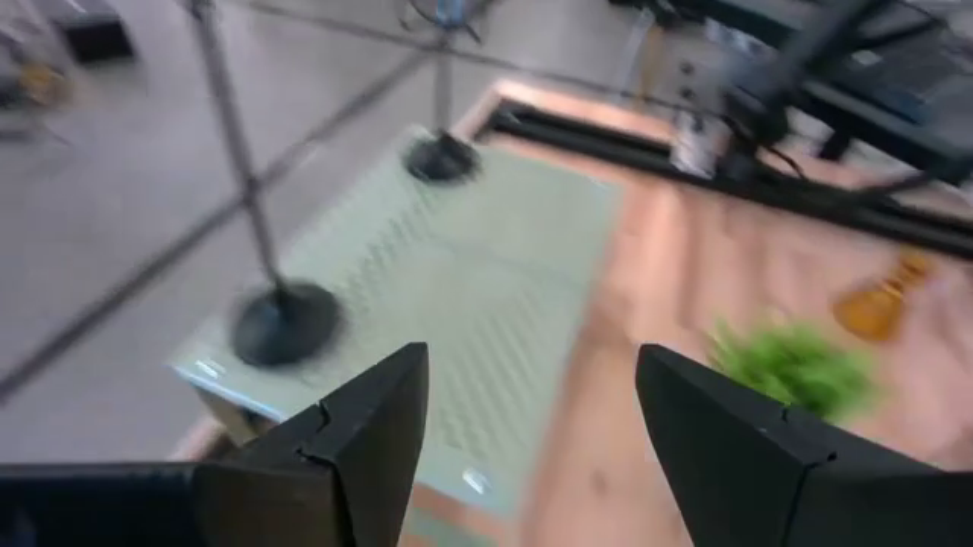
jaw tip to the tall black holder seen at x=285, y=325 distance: 23.2 cm.
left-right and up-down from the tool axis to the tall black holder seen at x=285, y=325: 13.6 cm to the left, then 7.4 cm down.
